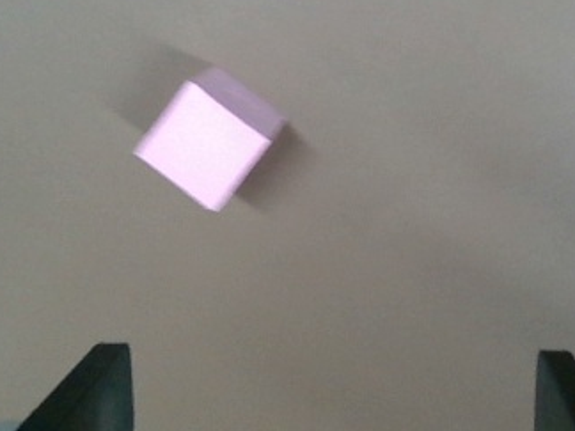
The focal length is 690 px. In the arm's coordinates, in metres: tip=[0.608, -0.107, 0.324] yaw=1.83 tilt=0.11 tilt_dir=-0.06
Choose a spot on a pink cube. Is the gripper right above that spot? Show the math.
Pink cube: pixel (204, 144)
Going straight down, the gripper lands at: (378, 127)
Offset right in the image ≈ -0.107 m
Offset up in the image ≈ 0.002 m
Image right, in the arm's axes = (cos(yaw), sin(yaw)) = (cos(1.83), sin(1.83)) = (-0.256, 0.967)
Image up, in the arm's axes = (-sin(yaw), cos(yaw)) = (-0.967, -0.256)
Move = offset right × image right + offset up × image up = -0.107 × (-0.256, 0.967) + 0.002 × (-0.967, -0.256) = (0.025, -0.104) m
Goal = tip + move = (0.608, -0.107) + (0.025, -0.104) = (0.633, -0.211) m
Length of the move = √(0.025² + (-0.104)²) = 0.107 m
Lined up (within 0.02 m)? 0.107 ≥ 0.02, so no
